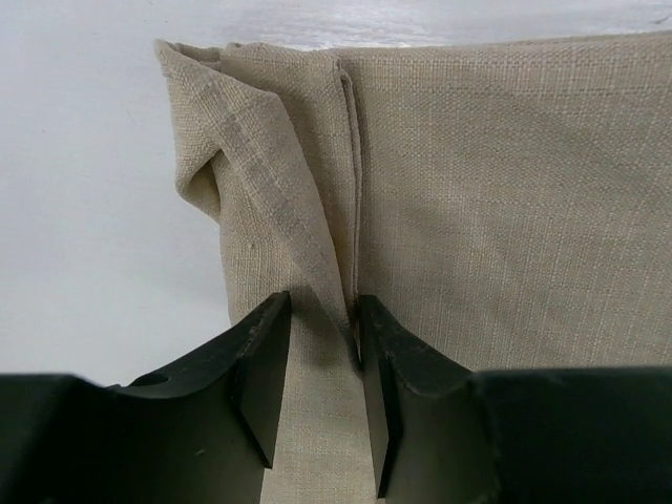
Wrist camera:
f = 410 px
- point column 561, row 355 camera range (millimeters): 145
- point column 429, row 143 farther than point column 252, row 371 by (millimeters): 46
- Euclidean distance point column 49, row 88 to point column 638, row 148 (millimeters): 216
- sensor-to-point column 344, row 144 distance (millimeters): 128
